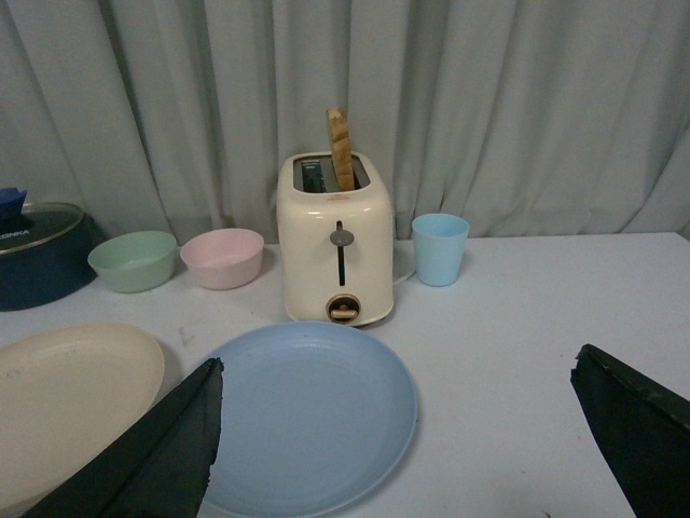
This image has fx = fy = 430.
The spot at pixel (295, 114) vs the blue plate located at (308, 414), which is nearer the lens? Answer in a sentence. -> Out of the spot at pixel (295, 114) and the blue plate located at (308, 414), closest to the camera is the blue plate located at (308, 414).
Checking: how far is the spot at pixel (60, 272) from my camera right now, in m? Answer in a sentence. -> In this image, the depth of the spot at pixel (60, 272) is roughly 0.579 m.
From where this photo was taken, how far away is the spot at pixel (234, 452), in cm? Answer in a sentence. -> The z-distance from the camera to the spot at pixel (234, 452) is 37.1 cm.
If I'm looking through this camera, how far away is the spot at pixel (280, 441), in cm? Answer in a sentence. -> The camera is separated from the spot at pixel (280, 441) by 38.0 cm.
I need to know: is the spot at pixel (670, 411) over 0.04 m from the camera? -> yes
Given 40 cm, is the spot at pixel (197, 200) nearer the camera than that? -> no
